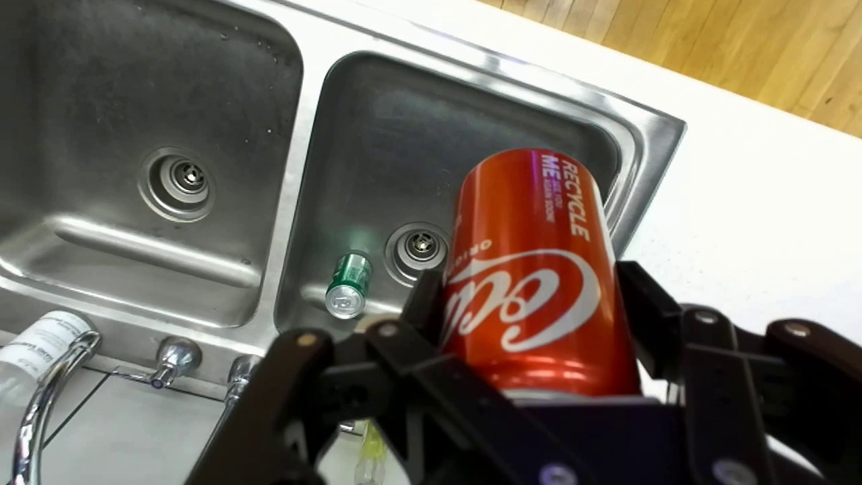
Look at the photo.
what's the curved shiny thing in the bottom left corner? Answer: it's a chrome faucet spout.
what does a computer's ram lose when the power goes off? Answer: the data stored in it
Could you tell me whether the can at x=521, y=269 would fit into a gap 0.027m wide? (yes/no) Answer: no
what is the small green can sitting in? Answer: the green can is in the right basin of the metal sink.
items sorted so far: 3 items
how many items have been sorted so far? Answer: 3 items
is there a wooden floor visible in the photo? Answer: yes, there is
